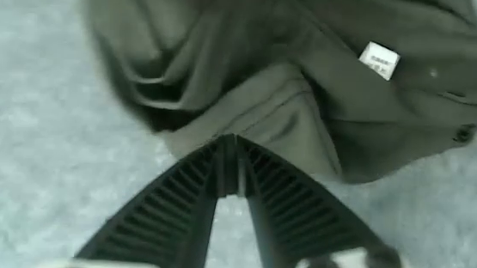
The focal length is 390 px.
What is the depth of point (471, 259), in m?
0.231
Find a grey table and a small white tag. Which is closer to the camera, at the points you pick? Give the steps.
Grey table: pixel (36, 156), depth ≈ 22.1 cm
Small white tag: pixel (379, 60), depth ≈ 17.5 cm
Depths: 17.5 < 22.1
Closer to the camera: small white tag
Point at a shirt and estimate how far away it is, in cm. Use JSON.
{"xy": [328, 27], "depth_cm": 17.9}
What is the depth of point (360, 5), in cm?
17.5
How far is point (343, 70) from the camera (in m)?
0.174
